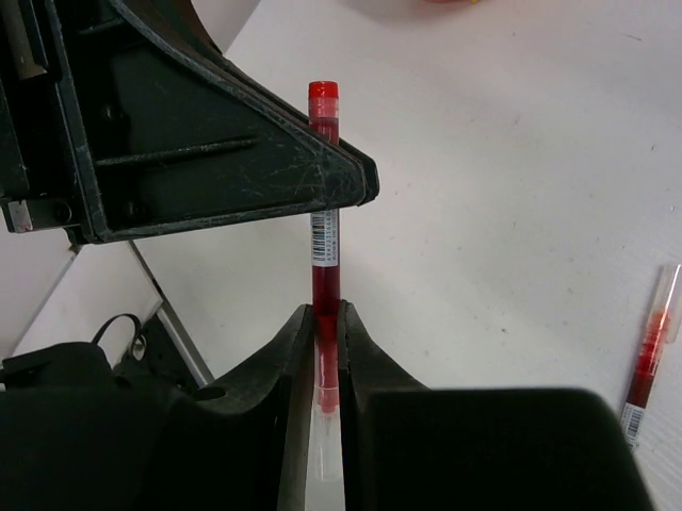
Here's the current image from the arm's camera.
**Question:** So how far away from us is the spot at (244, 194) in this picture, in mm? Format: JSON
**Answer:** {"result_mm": 131}

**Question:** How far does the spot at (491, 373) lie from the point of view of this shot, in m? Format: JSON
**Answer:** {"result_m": 0.28}

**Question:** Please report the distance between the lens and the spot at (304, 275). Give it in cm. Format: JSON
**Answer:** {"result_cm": 38}

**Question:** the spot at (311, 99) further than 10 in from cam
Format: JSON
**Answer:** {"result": false}

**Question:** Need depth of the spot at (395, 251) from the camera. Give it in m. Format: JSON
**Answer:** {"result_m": 0.34}

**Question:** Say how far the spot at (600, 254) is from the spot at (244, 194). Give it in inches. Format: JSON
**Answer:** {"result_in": 9}

